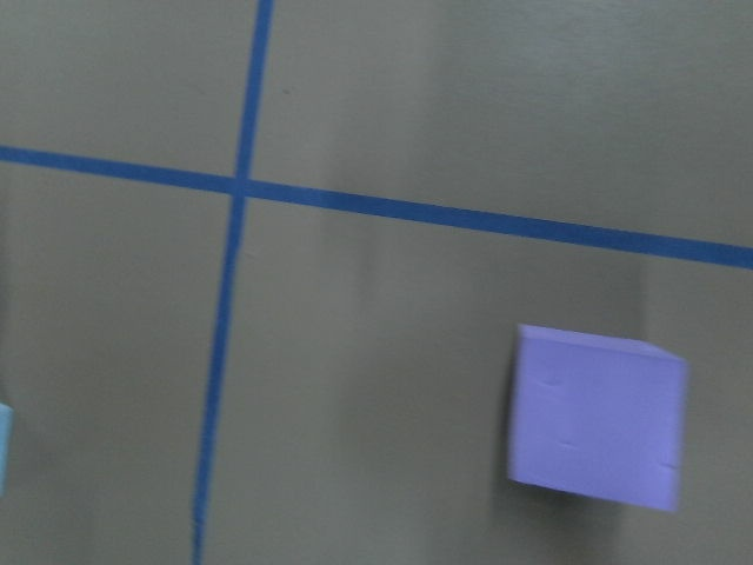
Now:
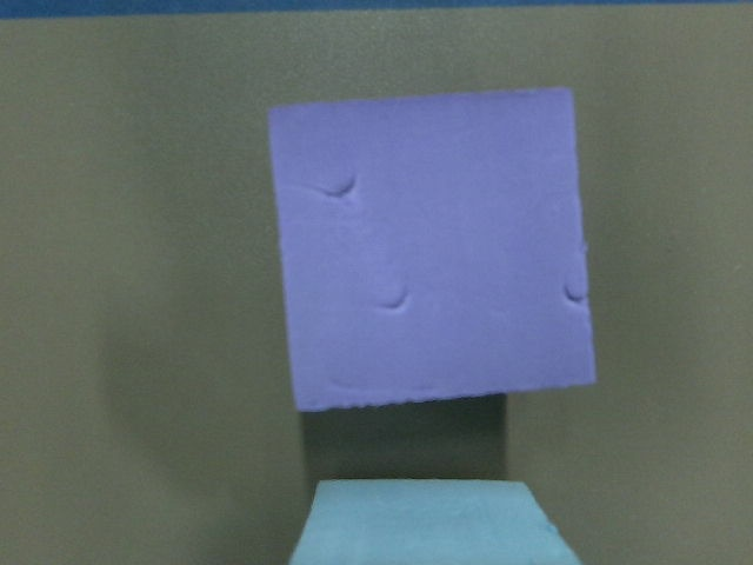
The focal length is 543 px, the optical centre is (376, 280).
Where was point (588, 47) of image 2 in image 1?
out of view
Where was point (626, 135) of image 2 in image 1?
out of view
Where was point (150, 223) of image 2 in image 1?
hidden
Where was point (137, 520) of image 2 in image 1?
[490, 533]
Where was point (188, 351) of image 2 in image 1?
hidden
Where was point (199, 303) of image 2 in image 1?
hidden
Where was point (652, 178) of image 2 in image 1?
out of view
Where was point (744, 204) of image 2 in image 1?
out of view
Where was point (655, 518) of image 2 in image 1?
out of view
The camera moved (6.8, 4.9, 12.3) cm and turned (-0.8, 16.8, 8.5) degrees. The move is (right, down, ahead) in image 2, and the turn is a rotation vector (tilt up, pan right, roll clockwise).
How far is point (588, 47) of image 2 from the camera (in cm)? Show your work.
Same point in image 1: out of view, so can't triangulate
Depth ≈ 16.9 cm
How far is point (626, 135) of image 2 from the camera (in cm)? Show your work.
Same point in image 1: out of view, so can't triangulate
Depth ≈ 17.1 cm
